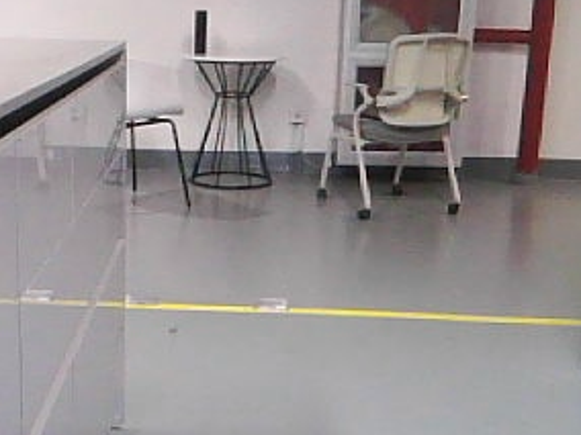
depth from camera for the spot at (316, 352)
Round it. Answer in a sentence. -> The camera is 3.2 m from the spot at (316, 352).
depth of the spot at (221, 333)
Round it. Answer in a sentence. -> It's about 3.4 m away.
What's the distance from my viewpoint to the spot at (442, 431)? Round it. Answer in a sentence. -> Its depth is about 2.7 m.
The spot at (17, 129) and the spot at (305, 321): which of them is farther from the lens? Answer in a sentence. -> The spot at (305, 321) is further away.
Between the spot at (238, 348) and the spot at (262, 403), which is further from where the shot was taken? Answer in a sentence. -> The spot at (238, 348) is further.
Compute the norm of the vector from the spot at (238, 348) to the spot at (305, 321). Round it. Tell me briefly. -> ~0.4 m
how far apart the spot at (262, 403) and the spot at (17, 129)
Round it. Tell me briefly. -> Estimated: 1.8 m.
